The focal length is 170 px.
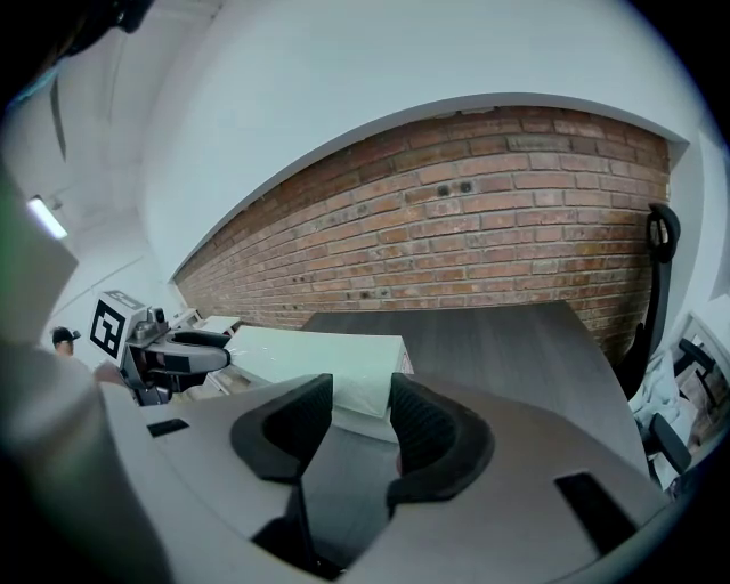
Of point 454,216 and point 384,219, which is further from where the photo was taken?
point 384,219

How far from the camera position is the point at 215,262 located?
4.061 feet

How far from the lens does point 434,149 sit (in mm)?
428

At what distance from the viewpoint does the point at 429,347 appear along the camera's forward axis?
0.54m

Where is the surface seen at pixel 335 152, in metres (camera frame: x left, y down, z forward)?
(0.101, -0.495, 0.529)

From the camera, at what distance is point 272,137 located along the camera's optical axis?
439 mm

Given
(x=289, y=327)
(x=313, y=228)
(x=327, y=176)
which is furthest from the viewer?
(x=289, y=327)

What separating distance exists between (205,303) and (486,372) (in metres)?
2.92

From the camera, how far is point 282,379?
0.397ft

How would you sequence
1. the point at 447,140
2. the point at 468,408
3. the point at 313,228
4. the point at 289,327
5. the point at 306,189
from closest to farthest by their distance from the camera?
1. the point at 468,408
2. the point at 447,140
3. the point at 306,189
4. the point at 313,228
5. the point at 289,327

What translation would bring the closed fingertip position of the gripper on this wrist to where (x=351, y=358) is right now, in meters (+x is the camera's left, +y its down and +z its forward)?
(0.001, -0.004, 0.007)

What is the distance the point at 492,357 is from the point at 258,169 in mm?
1018

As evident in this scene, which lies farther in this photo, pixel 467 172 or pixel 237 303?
pixel 237 303

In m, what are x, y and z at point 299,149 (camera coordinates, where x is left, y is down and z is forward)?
(0.203, -0.436, 0.440)

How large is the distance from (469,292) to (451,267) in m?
0.13

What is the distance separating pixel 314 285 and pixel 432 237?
61.7 centimetres

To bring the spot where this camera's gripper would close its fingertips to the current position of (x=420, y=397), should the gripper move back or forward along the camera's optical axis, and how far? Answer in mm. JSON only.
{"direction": "back", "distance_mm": 38}

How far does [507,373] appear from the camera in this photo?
1.158ft

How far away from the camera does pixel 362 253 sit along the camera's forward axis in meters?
0.70

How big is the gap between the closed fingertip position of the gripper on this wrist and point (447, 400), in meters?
0.06

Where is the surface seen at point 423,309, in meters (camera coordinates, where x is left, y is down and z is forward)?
(-0.258, 0.094, 0.714)

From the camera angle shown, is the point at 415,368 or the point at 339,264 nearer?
the point at 415,368

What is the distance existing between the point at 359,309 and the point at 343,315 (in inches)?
3.56

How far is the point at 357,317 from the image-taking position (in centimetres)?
81.0

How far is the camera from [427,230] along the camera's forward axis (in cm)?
56.2

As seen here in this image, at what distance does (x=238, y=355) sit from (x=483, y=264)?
0.69 metres

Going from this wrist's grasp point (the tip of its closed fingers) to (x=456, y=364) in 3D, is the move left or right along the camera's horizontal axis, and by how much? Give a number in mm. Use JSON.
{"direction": "right", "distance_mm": 278}
